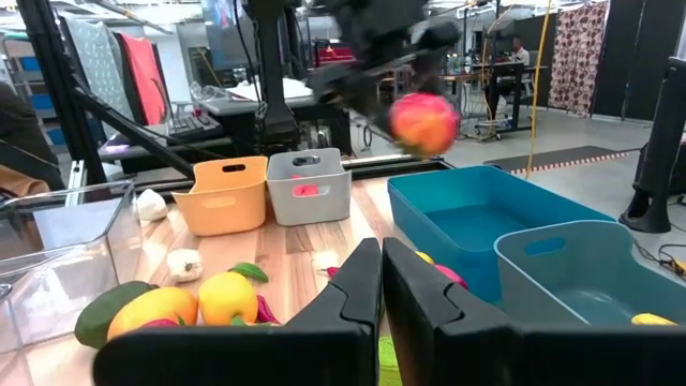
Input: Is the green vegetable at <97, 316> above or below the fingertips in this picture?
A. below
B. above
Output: A
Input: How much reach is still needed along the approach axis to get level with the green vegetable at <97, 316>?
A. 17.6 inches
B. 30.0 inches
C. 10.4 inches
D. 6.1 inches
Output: D
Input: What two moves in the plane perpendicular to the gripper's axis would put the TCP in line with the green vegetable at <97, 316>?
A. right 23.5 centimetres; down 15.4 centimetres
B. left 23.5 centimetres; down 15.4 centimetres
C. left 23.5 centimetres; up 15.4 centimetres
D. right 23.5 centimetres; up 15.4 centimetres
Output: B
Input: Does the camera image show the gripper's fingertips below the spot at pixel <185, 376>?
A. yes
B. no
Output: B
